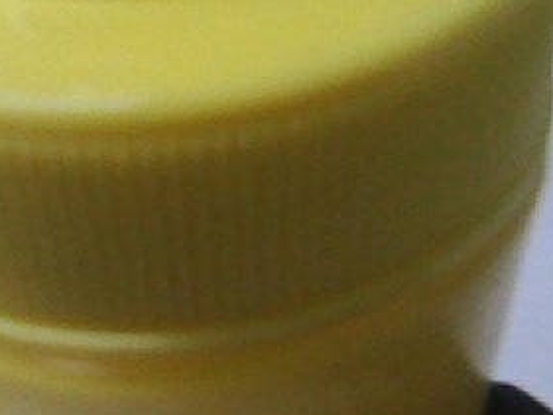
| the spot at (x=410, y=97) z-depth | 2.5 in |
| range to the spot at (x=36, y=388) | 2.7 in |
| the spot at (x=185, y=280) depth | 2.4 in |
| the spot at (x=530, y=345) observed depth | 9.5 in |
| the spot at (x=412, y=325) distance to camera | 3.1 in |
